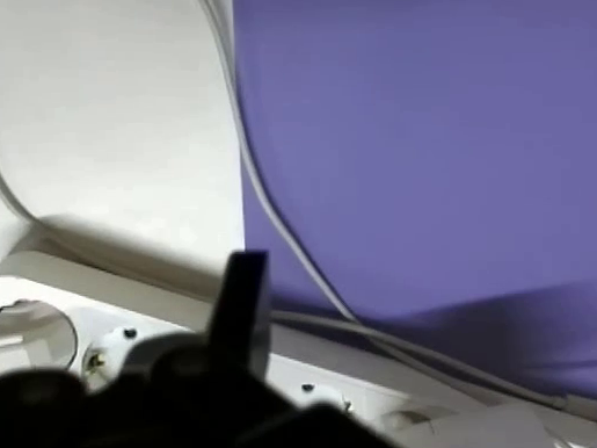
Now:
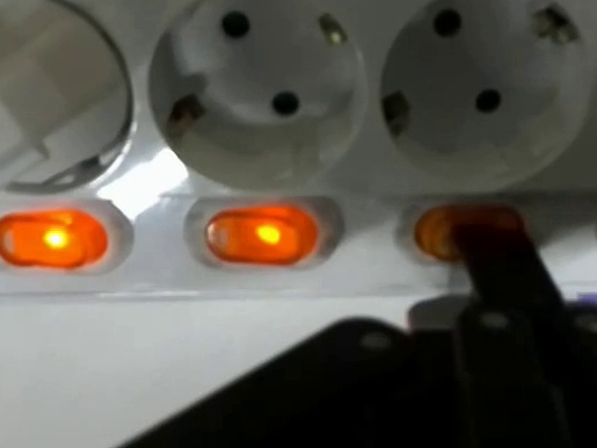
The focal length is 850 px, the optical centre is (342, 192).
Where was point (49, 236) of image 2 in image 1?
hidden
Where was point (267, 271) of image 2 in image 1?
hidden
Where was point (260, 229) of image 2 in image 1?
hidden
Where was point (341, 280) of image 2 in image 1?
out of view
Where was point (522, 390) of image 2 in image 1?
on the gripper
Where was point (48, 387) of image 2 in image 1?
out of view
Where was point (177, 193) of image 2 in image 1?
hidden
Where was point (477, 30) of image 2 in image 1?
hidden
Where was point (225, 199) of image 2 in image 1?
hidden
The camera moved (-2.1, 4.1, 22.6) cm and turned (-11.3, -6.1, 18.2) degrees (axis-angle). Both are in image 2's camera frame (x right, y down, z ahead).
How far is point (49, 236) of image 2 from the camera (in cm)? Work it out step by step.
Match in image 1: hidden, so can't triangulate
Depth ≈ 16.8 cm
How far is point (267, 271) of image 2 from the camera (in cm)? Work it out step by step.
Match in image 1: hidden, so can't triangulate
Depth ≈ 17.5 cm
